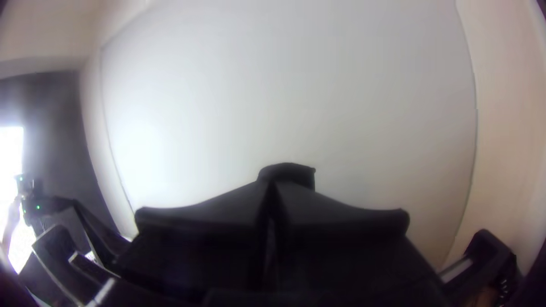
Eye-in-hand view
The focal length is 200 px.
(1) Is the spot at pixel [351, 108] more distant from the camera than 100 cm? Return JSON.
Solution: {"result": false}
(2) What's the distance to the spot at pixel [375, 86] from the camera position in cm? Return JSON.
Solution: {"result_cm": 50.9}
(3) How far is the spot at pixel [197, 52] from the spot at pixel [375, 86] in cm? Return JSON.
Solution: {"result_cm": 60.5}
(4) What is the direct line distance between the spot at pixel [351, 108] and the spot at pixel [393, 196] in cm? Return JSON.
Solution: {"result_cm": 34.6}
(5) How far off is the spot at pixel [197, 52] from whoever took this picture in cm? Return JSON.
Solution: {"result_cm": 62.6}
